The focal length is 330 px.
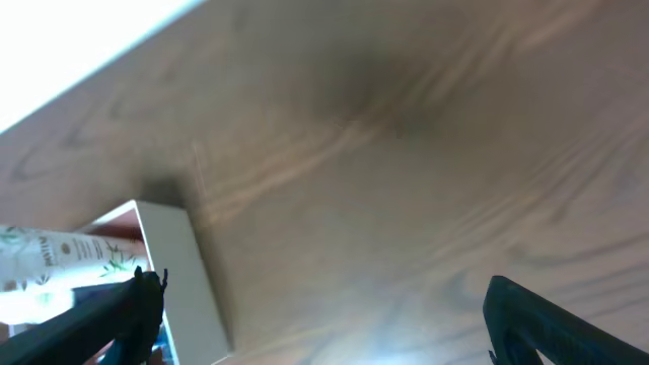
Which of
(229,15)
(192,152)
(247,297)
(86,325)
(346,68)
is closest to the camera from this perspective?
(86,325)

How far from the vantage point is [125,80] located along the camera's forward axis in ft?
1.73

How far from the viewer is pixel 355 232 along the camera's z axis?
378mm

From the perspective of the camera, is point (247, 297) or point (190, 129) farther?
point (190, 129)

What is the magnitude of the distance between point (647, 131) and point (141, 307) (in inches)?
17.55

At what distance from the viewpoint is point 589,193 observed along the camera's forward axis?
324 millimetres

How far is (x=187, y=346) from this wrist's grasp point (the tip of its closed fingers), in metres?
0.29

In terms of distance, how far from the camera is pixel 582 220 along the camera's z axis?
12.63 inches

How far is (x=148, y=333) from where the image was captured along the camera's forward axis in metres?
0.09

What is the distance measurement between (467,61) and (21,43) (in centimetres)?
62.5

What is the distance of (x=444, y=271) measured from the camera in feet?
1.13

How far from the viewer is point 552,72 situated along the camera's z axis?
0.36 m

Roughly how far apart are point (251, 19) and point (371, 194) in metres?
0.32

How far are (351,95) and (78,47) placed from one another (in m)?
0.45

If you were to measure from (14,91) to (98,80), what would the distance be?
136 millimetres

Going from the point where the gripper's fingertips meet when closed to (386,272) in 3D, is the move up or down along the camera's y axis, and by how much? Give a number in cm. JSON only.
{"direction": "down", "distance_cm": 6.5}

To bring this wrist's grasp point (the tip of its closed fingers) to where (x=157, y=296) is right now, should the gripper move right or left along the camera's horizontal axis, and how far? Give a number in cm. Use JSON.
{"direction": "left", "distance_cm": 4.7}

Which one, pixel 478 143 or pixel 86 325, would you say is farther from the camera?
pixel 478 143

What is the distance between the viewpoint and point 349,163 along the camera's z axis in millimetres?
397

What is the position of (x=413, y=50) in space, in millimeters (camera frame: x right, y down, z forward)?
(113, -162, 406)

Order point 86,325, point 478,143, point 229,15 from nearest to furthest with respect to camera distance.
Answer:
point 86,325 → point 478,143 → point 229,15

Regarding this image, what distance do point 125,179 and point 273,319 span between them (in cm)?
30.3

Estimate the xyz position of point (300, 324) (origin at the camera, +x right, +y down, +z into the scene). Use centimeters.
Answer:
(-2.4, 16.3, 37.2)

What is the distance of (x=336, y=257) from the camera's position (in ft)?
1.24

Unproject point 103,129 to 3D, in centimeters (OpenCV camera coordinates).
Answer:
(-34.5, -8.2, 51.7)

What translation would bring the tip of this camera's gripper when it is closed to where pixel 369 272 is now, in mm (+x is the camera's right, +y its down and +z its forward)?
(53, 66, 270)

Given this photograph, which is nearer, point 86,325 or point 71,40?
point 86,325
